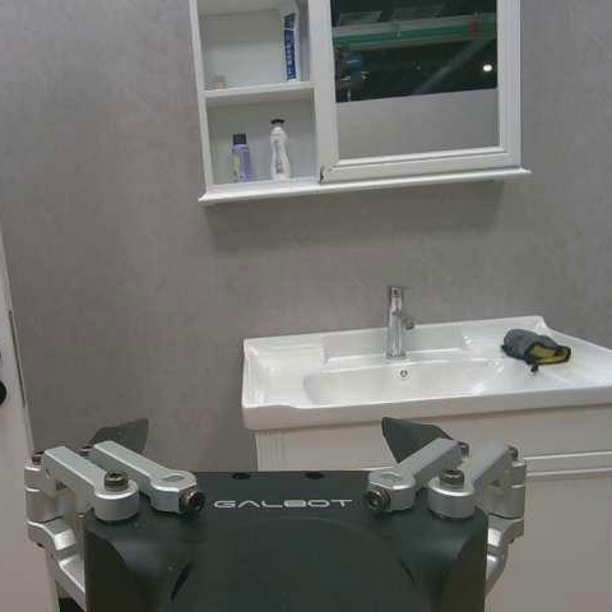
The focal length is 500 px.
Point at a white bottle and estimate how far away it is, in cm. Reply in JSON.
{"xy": [279, 165], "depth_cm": 122.9}
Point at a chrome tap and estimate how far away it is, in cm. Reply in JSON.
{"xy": [398, 324], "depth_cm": 127.7}
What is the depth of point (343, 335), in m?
1.346
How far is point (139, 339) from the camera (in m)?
1.385
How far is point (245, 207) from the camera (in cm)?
132.2
